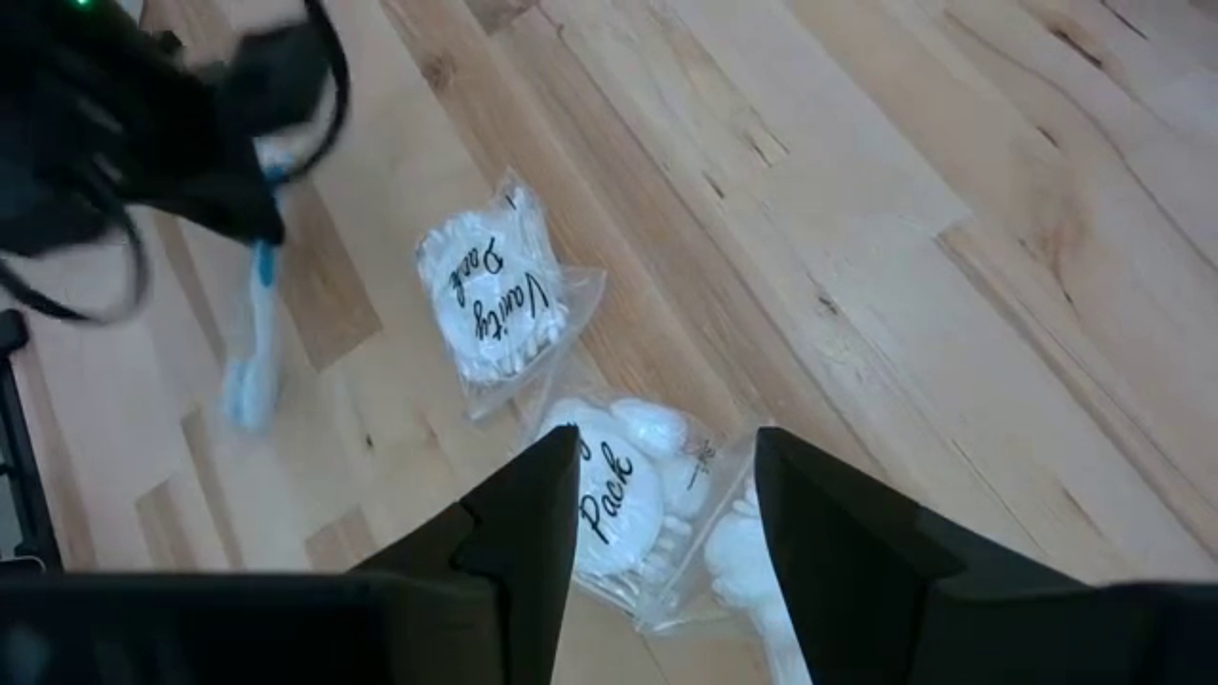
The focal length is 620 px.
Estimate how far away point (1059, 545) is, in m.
0.235
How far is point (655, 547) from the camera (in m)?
0.246
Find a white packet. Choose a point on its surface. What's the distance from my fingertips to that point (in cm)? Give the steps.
Where the fingertips would meet: pixel (670, 450), depth: about 10.9 cm
White packet: pixel (514, 303), depth: about 27.8 cm
Forward = object depth - fingertip depth = 27.8 - 10.9 = 16.9 cm
Right of the fingertips: about -5.4 cm
Down from the fingertips: about -3.7 cm
Distance = sqrt(forward^2 + right^2 + down^2) = sqrt(16.9^2 + (-5.4)^2 + (-3.7)^2) = 18.1 cm
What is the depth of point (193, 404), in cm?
34.5
